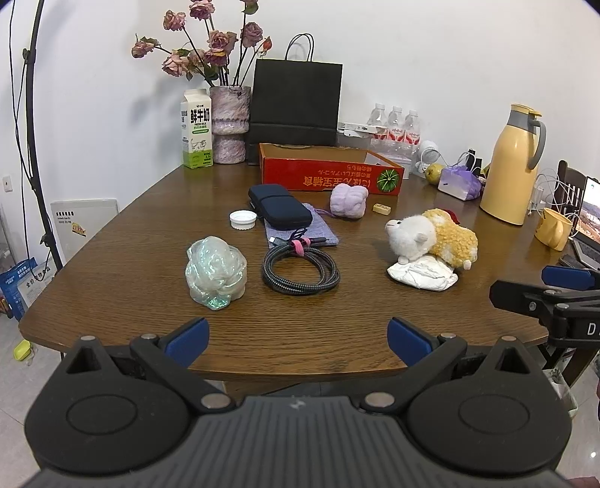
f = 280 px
- which farther the red cardboard box at (330, 176) vs the white-and-yellow plush at (431, 237): the red cardboard box
- the yellow thermos at (514, 165) z distance from camera: 0.512 meters
- depth excess of the milk carton at (197, 130) over the white lid at (243, 220): 0.287 meters
- farther from camera (the surface at (258, 286) vs the purple pouch at (319, 229)): the purple pouch at (319, 229)
- the lilac cloth roll at (349, 201) or the white cloth at (422, 272) farther away: the lilac cloth roll
- the surface at (433, 148) ↔ the lilac cloth roll at (349, 201) distance: 0.588 meters
- the black paper bag at (296, 105) depth value: 0.724 meters
- the navy case at (279, 211) ↔ the white-and-yellow plush at (431, 237) distance: 0.222 meters
